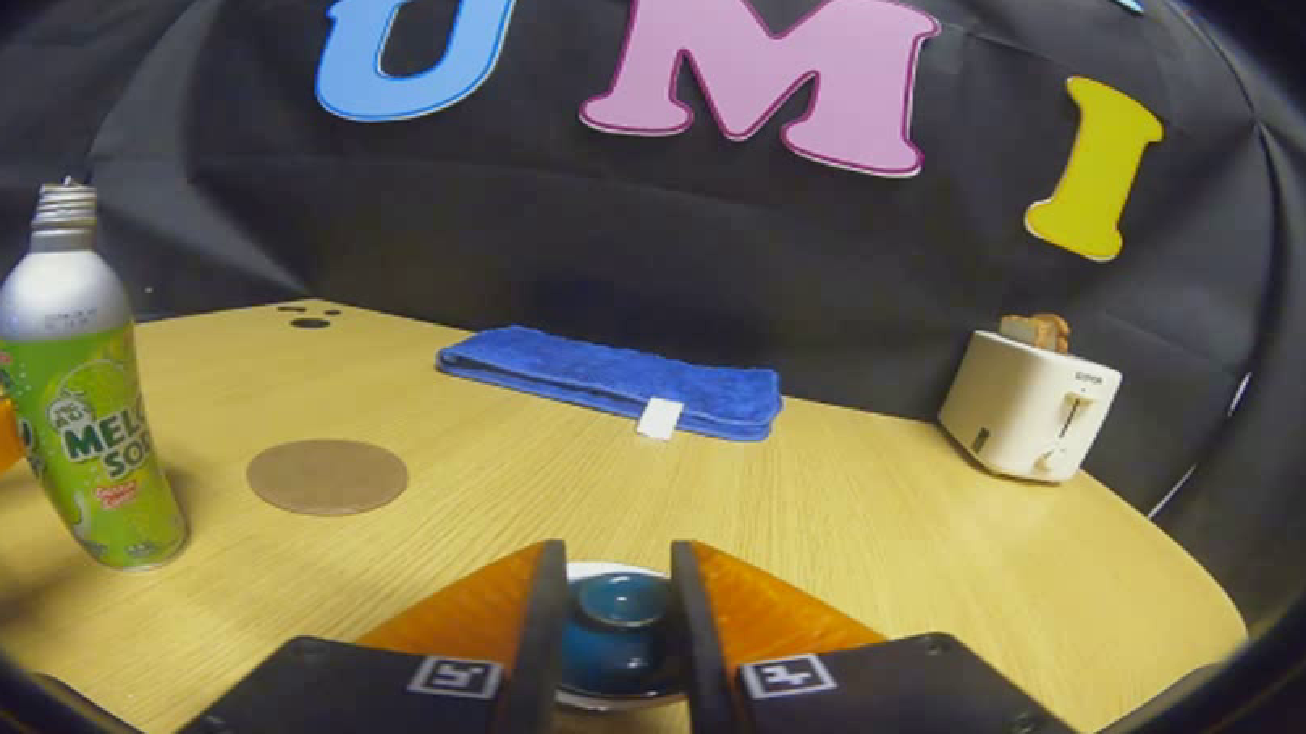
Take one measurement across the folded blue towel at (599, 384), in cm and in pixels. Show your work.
True size: about 36.2 cm
Edges: (437, 357), (778, 415)
Size in the image = sqrt((778 - 437)^2 + (415 - 357)^2) = 346 px
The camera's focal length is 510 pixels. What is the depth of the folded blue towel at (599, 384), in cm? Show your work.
Depth = focal length * true size / size in the image = 510 * 36.2 / 346 = 53.4 cm
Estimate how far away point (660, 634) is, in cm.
12.3
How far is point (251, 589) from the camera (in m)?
0.16
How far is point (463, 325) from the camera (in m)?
0.68
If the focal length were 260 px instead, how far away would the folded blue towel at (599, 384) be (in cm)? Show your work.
Depth = focal length * true size / size in the image = 260 * 36.2 / 346 = 27.2 cm
